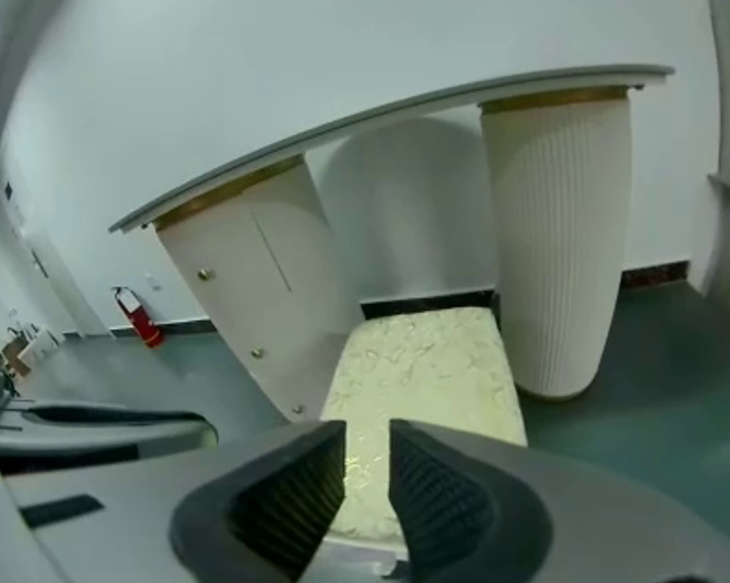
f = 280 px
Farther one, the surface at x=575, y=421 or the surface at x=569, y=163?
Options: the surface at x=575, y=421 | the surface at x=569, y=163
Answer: the surface at x=575, y=421
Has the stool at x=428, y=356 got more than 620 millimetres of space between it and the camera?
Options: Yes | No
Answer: No
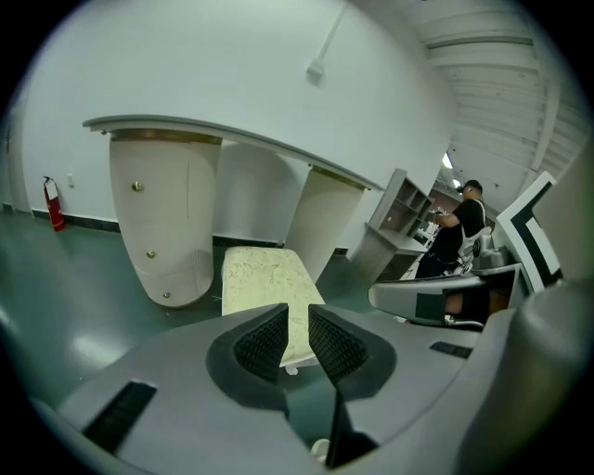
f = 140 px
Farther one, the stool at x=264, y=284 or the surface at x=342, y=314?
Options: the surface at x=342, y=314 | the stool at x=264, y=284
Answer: the stool at x=264, y=284
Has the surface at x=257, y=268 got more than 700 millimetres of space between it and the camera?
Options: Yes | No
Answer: No
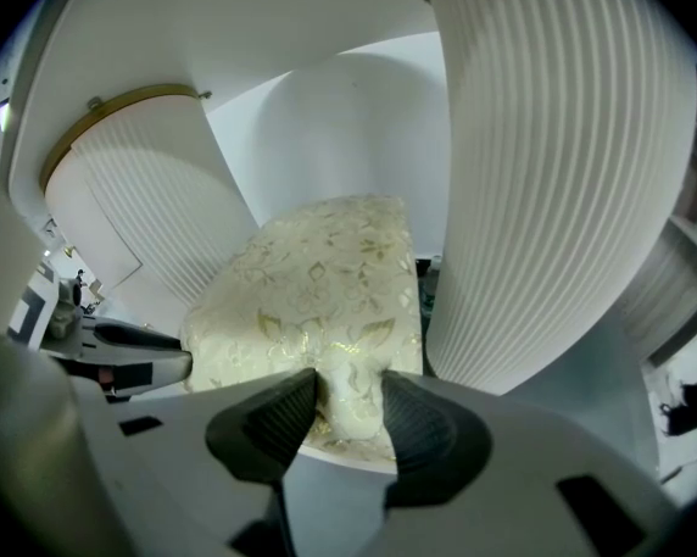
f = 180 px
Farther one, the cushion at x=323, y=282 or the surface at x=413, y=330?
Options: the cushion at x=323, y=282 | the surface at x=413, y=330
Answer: the cushion at x=323, y=282
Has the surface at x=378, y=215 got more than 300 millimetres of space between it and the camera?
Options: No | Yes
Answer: No
